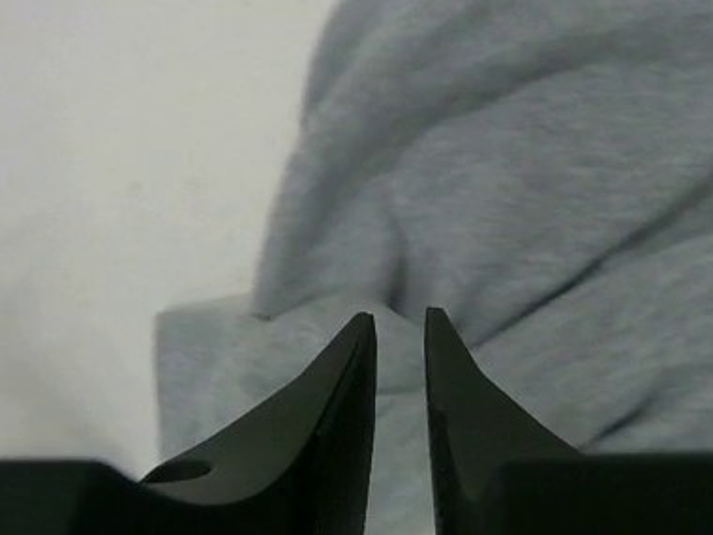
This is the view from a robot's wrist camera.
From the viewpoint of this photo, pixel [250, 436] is 3.5 in away.
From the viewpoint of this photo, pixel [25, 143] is 20.3 in away.
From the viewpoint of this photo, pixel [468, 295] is 10.6 in away.
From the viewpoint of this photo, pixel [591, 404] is 9.3 in away.
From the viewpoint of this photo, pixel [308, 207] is 11.8 in away.
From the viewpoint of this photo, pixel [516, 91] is 10.4 in away.
